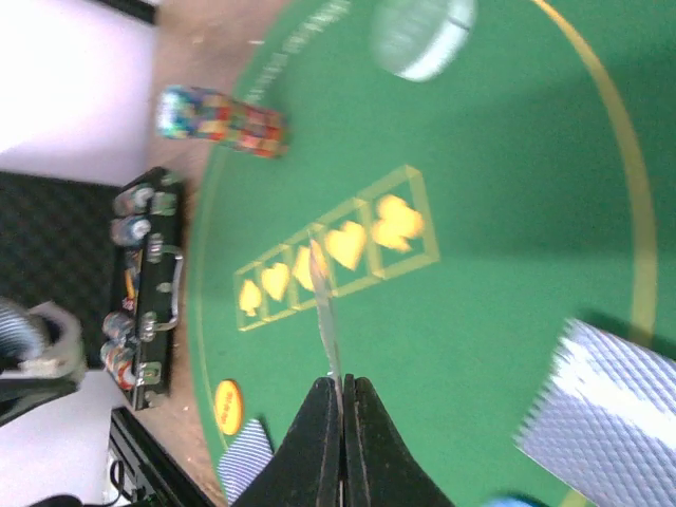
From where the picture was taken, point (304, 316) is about 30.8 centimeters away.
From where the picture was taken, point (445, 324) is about 21.3 centimeters away.
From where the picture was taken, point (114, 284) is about 64.6 centimeters away.
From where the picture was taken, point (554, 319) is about 17.2 centimeters away.
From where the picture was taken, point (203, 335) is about 44.7 centimeters away.
